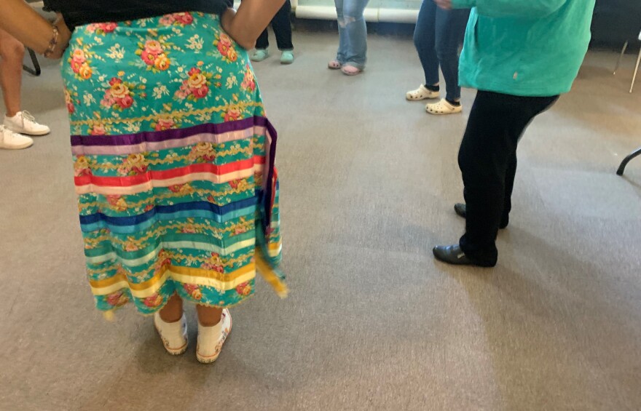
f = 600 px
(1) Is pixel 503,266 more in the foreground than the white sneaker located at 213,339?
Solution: No.
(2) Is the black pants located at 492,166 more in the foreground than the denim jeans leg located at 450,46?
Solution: Yes.
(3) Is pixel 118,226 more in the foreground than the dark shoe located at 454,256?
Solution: Yes.
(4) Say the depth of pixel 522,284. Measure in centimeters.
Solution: 241.0 centimeters.
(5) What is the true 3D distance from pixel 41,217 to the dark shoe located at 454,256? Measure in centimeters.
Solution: 185.5 centimeters.
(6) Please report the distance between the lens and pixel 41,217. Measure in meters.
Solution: 2.750 meters.
